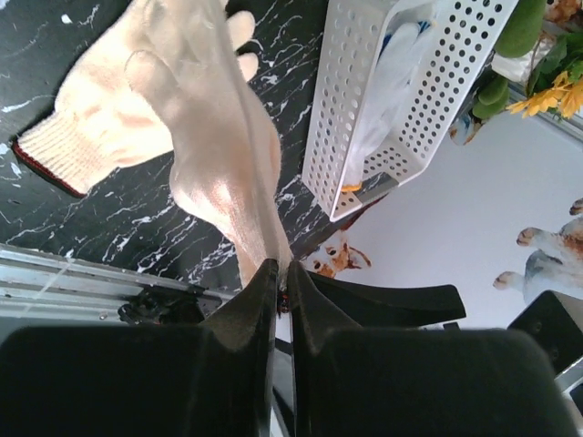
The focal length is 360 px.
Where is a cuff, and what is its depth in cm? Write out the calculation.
Position in the image: (57, 152)
Edge pixels: (36, 125), (89, 189)
Span in pixels = √((89 - 36)² + (189 - 125)²) = 83 px
Real span ≈ 6.3 cm
Depth = focal length × real span / span in pixels = 360 × 6.3 / 83 = 27.3 cm
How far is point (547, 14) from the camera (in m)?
0.597
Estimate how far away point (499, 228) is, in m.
0.726
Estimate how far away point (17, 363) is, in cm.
3.2
